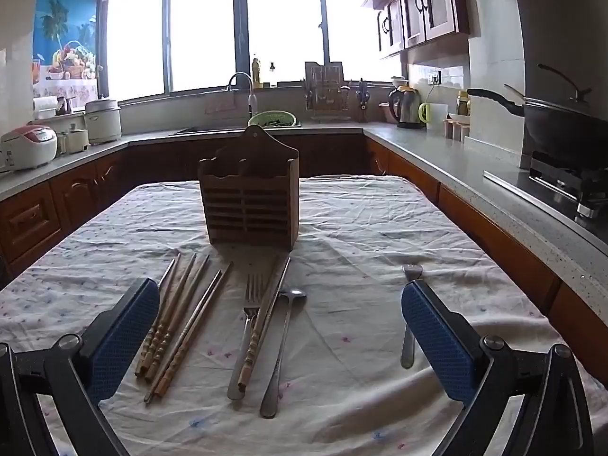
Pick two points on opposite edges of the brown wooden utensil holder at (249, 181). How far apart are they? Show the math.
Real size ≈ 19.3 cm
Edge pixels: (248, 243), (249, 126)
Apparent size = √((249 - 248)² + (243 - 126)²) = 117 px
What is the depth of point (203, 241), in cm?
48.4
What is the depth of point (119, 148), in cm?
155.7
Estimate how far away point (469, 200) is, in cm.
51.6
